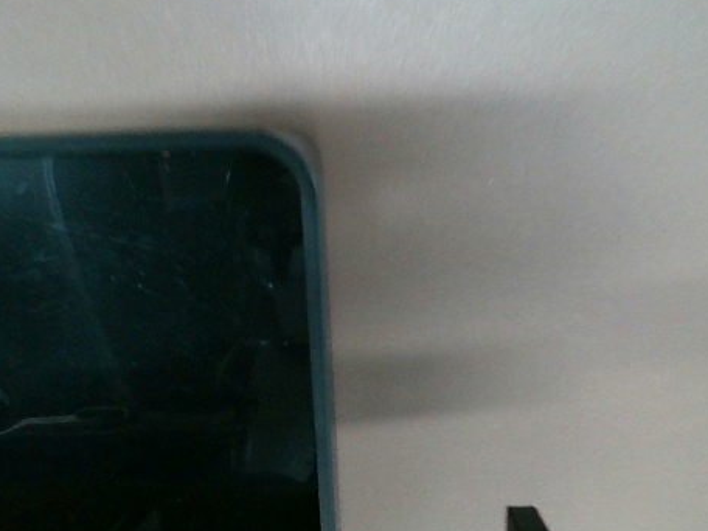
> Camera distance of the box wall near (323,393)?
0.240 m.
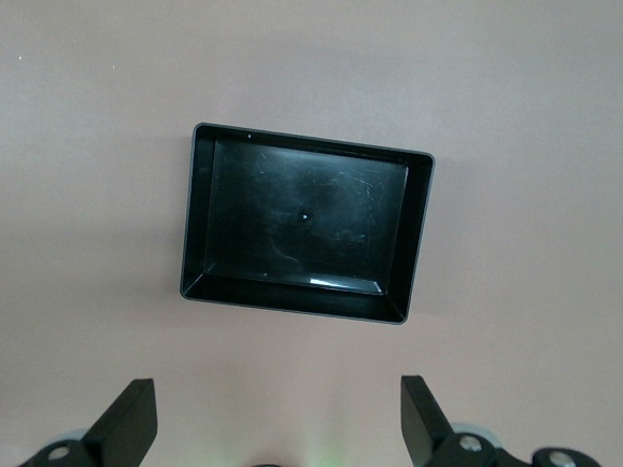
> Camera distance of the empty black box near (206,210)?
0.634 m.
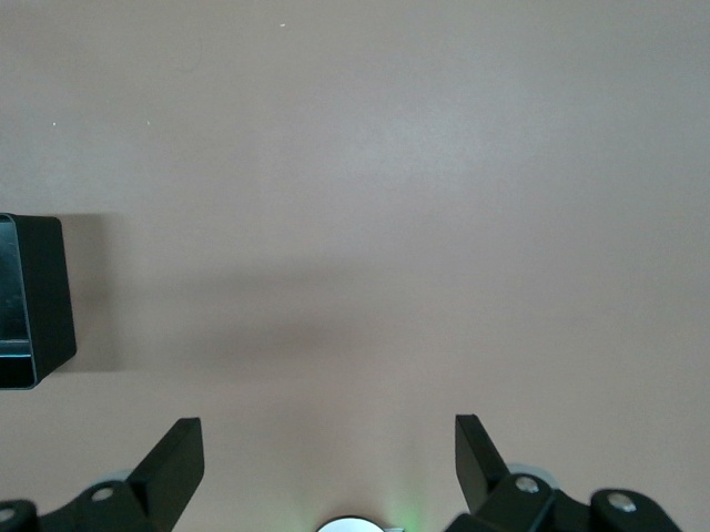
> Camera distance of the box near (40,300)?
0.590 m.
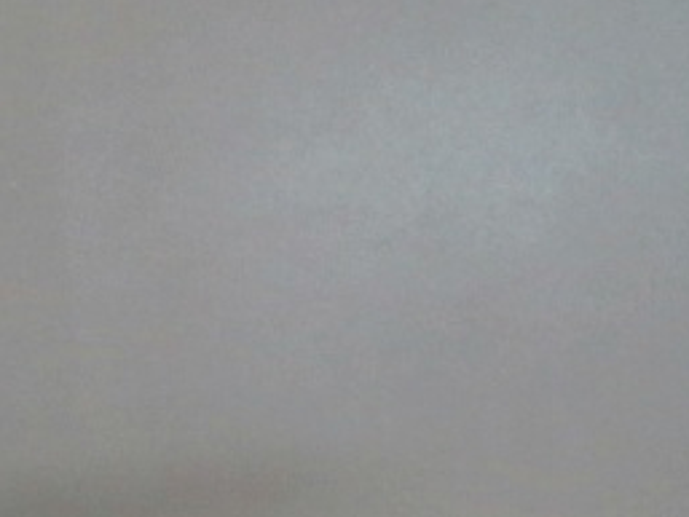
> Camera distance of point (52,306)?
0.649 m.
